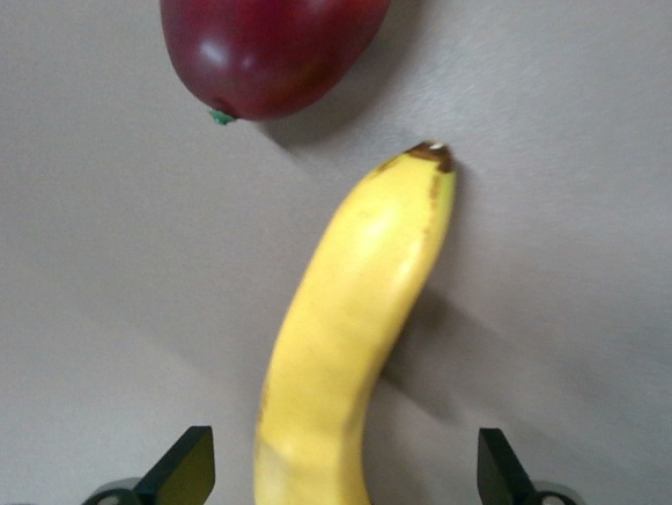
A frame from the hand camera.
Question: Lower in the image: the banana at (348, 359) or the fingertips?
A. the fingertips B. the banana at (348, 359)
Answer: A

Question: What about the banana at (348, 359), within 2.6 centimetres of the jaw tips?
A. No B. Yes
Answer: A

